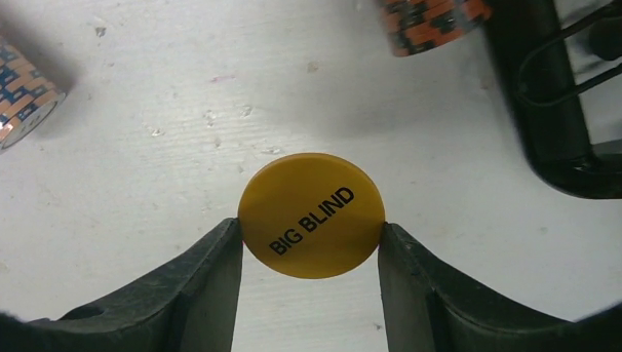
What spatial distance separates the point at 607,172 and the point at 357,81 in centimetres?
11.4

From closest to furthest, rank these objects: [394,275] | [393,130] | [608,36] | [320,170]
[394,275], [320,170], [608,36], [393,130]

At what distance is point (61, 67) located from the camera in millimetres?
204

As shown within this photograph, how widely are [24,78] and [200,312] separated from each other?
146mm

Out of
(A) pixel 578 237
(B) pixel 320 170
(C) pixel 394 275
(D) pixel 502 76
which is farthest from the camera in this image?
(A) pixel 578 237

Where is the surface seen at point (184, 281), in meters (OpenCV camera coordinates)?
(-0.026, 0.022, 0.093)

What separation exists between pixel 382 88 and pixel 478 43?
0.045 metres

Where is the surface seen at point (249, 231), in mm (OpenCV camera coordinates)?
(-20, 18, 149)

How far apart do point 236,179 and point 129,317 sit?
15.6 cm

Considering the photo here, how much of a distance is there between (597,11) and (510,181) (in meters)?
0.085

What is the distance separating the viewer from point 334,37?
193mm

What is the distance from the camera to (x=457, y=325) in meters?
0.065

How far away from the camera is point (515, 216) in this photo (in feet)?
0.744

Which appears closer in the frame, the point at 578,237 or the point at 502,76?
the point at 502,76

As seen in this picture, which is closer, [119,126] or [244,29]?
[244,29]

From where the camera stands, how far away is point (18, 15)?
19.5 centimetres

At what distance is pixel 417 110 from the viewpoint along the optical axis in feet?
0.673

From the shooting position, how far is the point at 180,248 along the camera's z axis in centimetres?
24.5

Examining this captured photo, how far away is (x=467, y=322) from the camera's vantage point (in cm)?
6.5

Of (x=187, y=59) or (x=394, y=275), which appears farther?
(x=187, y=59)

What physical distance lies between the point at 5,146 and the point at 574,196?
0.265 m

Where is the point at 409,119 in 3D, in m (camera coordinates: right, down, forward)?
(0.046, -0.026, 0.207)

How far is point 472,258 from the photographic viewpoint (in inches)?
9.41
